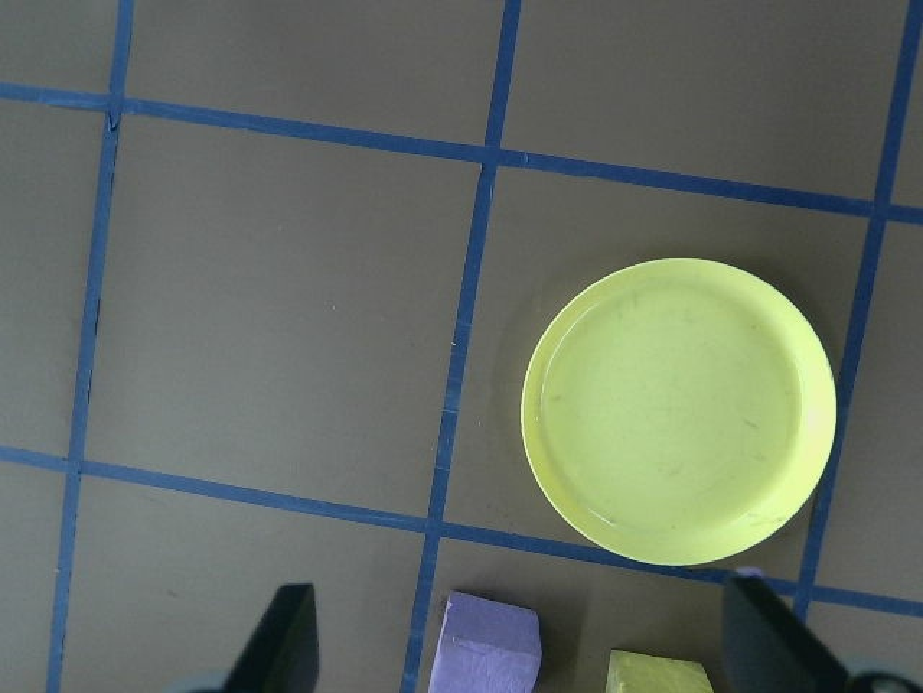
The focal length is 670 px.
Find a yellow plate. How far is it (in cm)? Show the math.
Location: (678, 415)
Endpoints: (568, 521), (788, 301)
Size in the image = √((788 − 568)² + (521 − 301)²) = 311 px
True size ≈ 18.4 cm
Distance from the camera = focal length × true size ÷ size in the image = 670 × 18.4 ÷ 311 = 39.6 cm
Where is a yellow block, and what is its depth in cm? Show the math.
Location: (652, 672)
Endpoints: (609, 671), (704, 671)
Size in the image = 704 − 609 = 95 px
True size ≈ 6.1 cm
Distance from the camera = focal length × true size ÷ size in the image = 670 × 6.1 ÷ 95 = 43.0 cm
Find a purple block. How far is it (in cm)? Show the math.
Location: (488, 653)
Endpoints: (438, 641), (540, 663)
Size in the image = √((540 − 438)² + (663 − 641)²) = 104 px
True size ≈ 5.8 cm
Distance from the camera = focal length × true size ÷ size in the image = 670 × 5.8 ÷ 104 = 37.4 cm
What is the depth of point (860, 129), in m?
0.394
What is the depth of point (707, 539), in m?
0.409
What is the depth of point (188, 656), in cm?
45.0
